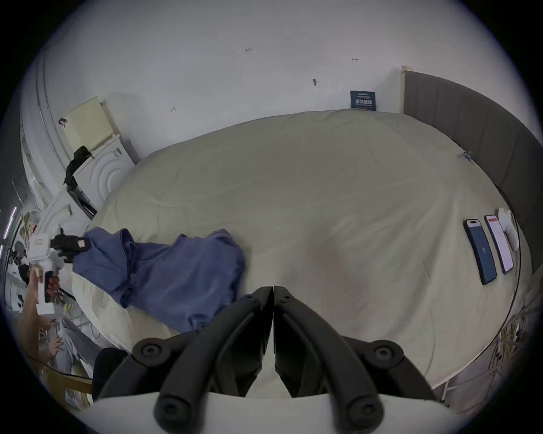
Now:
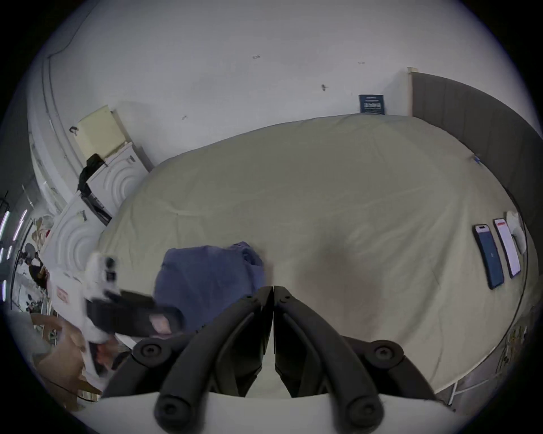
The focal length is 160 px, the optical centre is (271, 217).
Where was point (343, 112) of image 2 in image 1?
[333, 107]
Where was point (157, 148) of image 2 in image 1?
[144, 140]
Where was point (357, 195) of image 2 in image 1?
[343, 186]
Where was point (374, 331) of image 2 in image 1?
[363, 325]
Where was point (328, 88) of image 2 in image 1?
[319, 83]
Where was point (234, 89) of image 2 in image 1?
[223, 81]
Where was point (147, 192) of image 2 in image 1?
[132, 185]
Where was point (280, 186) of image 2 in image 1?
[264, 176]
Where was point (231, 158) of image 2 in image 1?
[217, 149]
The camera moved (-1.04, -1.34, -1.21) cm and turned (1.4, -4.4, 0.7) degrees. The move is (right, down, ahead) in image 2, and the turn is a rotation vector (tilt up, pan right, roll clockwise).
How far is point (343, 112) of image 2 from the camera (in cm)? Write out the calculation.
Match in image 1: (333, 107)
Lens distortion: too large to triangulate
Depth by eye ≈ 81.2 cm
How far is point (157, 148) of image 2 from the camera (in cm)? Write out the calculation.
Match in image 1: (144, 140)
Lens distortion: too large to triangulate
Depth by eye ≈ 112.0 cm
